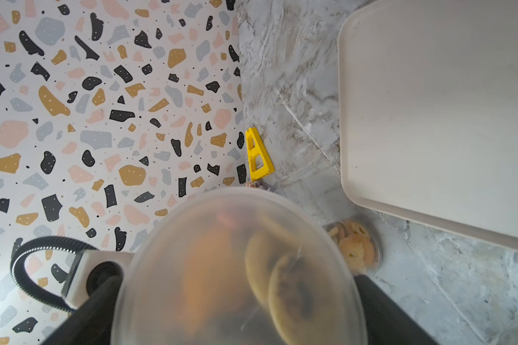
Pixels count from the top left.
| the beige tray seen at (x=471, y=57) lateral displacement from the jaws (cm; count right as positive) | +24.0 |
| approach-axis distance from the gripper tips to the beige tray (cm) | 21.1 |
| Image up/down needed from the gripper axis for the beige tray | up |
